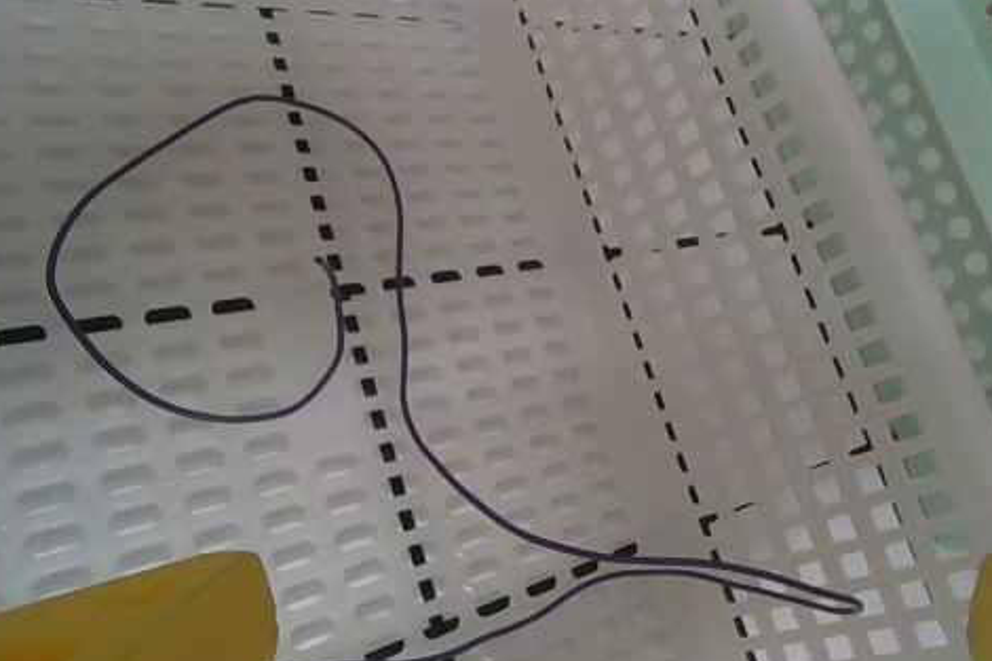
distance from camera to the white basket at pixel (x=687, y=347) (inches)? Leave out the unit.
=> 11.0
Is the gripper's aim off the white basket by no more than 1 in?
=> No
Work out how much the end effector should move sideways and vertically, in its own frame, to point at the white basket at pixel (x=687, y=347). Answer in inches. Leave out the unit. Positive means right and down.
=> [0.9, 2.7]
